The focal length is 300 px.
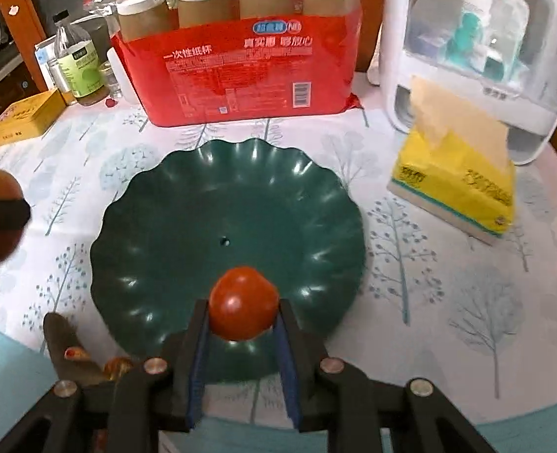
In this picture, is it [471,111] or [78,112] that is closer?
[471,111]

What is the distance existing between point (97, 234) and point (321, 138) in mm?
286

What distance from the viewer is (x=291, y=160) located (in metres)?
0.301

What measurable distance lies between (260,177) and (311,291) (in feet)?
0.431

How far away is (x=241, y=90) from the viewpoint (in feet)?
1.109

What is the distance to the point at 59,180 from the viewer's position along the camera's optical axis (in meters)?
0.340

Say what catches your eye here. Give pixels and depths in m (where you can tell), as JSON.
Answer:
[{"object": "white clear-fronted storage case", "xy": [482, 34]}, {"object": "yellow tissue box", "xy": [455, 192], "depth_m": 0.253}, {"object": "small round red cherry tomato", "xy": [243, 303], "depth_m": 0.109}, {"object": "dark green scalloped plastic plate", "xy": [226, 236], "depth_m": 0.273}]

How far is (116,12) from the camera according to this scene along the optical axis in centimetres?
23.1

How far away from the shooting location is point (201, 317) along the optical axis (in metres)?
0.104

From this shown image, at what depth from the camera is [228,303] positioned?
10.9 centimetres

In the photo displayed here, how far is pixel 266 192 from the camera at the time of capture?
30.0 cm

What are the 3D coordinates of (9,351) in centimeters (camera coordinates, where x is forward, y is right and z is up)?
(19.9, -27.8, -13.4)

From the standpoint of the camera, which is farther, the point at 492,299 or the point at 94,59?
the point at 94,59

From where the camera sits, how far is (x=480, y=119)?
10.14 inches

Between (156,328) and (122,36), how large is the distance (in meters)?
0.308

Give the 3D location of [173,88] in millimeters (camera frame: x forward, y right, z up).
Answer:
(324, -124, 169)

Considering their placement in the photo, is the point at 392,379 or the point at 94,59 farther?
the point at 94,59

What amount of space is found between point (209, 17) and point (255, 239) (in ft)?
0.771
